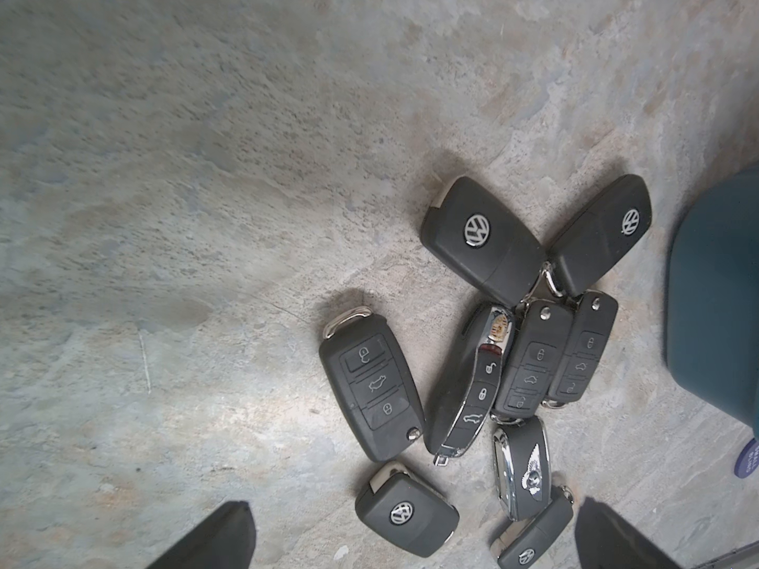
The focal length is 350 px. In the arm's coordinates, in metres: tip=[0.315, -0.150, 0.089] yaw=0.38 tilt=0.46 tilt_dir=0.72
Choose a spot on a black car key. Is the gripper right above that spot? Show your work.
Black car key: at (365, 364)
Going straight down, the gripper lands at: (355, 399)
Error right in the picture ≈ 0.006 m
Error up in the picture ≈ 0.014 m
Picture right, in the arm's axes = (cos(yaw), sin(yaw)) = (cos(0.38), sin(0.38)) = (0.929, 0.371)
Picture up, in the arm's axes = (-sin(yaw), cos(yaw)) = (-0.371, 0.929)
Move = error right × picture right + error up × picture up = 0.006 × (0.929, 0.371) + 0.014 × (-0.371, 0.929) = (0.000, 0.015) m
Target = tip + move = (0.315, -0.150) + (0.000, 0.015) = (0.315, -0.135) m
Length of the move = √(0.000² + 0.015²) = 0.015 m
Lined up (within 0.02 m)? 0.015 < 0.02, so yes
